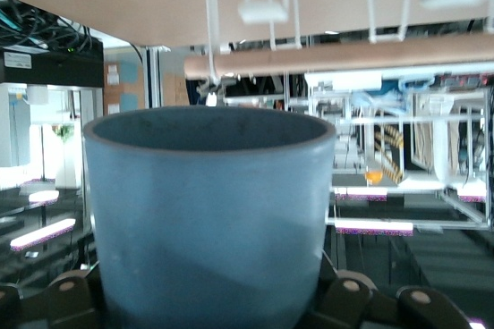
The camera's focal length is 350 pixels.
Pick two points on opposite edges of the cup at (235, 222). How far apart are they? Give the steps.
True span ~ 6.3 cm
Edge pixels: (94, 222), (324, 222)
Span in the image = 324 - 94 = 230 px
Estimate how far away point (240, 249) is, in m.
0.08
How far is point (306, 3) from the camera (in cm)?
62.3
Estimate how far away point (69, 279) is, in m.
0.12
